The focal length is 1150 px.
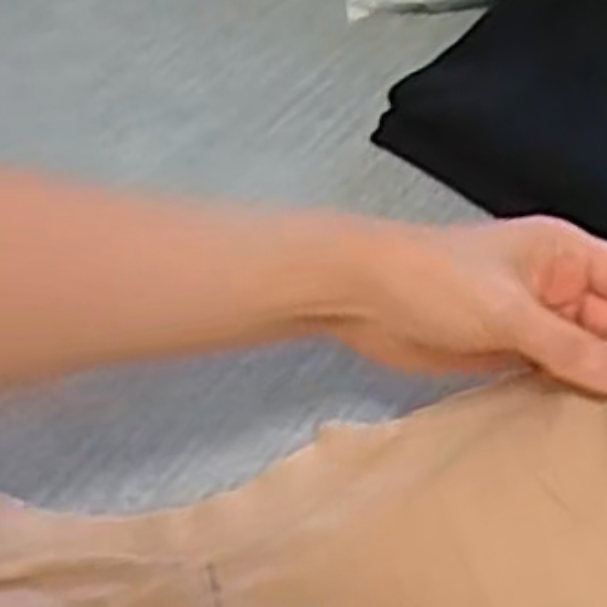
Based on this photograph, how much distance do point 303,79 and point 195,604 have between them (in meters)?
0.319

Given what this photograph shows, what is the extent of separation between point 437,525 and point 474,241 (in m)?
0.119

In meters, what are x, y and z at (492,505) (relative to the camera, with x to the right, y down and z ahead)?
(0.075, 0.079, 0.456)

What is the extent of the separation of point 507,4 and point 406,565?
13.40 inches

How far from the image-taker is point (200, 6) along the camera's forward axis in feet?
2.383

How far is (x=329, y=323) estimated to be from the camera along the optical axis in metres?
0.431

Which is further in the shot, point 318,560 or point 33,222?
point 318,560

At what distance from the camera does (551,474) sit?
17.34 inches

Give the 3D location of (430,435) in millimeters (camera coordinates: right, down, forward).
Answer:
(54, 56, 495)

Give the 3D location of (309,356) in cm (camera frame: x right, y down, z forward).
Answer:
(0.3, 2.4, 54.7)

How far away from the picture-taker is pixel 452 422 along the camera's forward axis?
491mm

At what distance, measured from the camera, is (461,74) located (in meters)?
0.620

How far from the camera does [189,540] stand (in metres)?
0.504

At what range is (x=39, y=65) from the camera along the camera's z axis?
2.283 ft

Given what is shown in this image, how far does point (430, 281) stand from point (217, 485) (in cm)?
16.3

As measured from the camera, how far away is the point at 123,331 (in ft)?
1.335

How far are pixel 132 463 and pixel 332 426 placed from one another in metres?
0.090

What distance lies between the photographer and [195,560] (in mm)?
496

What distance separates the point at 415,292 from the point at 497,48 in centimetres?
24.9
